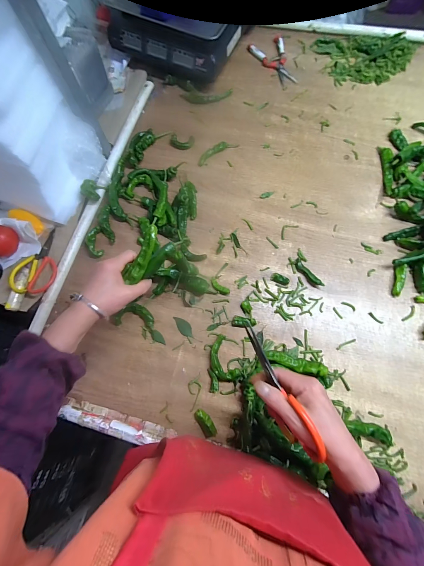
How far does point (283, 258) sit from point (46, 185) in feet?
1.77

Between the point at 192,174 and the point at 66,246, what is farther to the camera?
the point at 192,174

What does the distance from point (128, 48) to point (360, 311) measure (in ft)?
3.05

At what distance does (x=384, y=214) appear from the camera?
0.62 metres

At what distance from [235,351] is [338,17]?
1514 millimetres

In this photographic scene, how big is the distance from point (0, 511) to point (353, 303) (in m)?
0.60

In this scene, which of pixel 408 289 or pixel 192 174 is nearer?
pixel 408 289

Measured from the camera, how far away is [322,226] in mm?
614

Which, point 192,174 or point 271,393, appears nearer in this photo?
point 271,393

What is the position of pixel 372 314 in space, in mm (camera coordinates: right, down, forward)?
(332, 65, 544)

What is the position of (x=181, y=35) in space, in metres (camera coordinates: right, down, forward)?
(-0.079, -0.639, 0.679)

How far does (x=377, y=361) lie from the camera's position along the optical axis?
1.694 feet

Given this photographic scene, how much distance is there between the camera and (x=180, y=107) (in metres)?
0.75

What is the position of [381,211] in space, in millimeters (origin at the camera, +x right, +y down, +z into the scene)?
(398, -169, 618)

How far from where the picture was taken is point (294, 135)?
0.70 m

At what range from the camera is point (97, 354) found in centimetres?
55.2

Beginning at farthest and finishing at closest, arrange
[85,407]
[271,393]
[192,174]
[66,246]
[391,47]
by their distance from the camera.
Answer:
1. [391,47]
2. [192,174]
3. [66,246]
4. [85,407]
5. [271,393]

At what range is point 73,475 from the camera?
35.89 inches

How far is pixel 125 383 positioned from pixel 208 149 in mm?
597

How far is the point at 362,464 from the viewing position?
0.28 m

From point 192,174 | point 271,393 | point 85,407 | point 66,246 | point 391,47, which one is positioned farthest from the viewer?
point 391,47

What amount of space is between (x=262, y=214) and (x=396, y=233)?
0.30 m

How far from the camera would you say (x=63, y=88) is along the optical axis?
1.726ft
